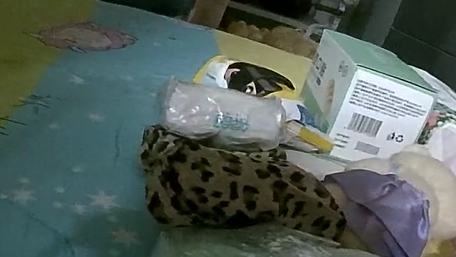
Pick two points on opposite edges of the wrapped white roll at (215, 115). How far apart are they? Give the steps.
True size ≈ 5.5 cm
Endpoints: (162, 105), (286, 130)
Size in the image = √((286 - 162)² + (130 - 105)²) = 126 px
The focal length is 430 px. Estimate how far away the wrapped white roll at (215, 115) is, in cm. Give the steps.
Distance = focal length · true size / size in the image = 430 · 5.5 / 126 = 18.8 cm
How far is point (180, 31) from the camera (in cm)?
41.2
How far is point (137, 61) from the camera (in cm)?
31.6
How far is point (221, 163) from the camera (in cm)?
14.4
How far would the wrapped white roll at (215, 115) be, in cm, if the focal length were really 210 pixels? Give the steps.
Distance = focal length · true size / size in the image = 210 · 5.5 / 126 = 9.2 cm
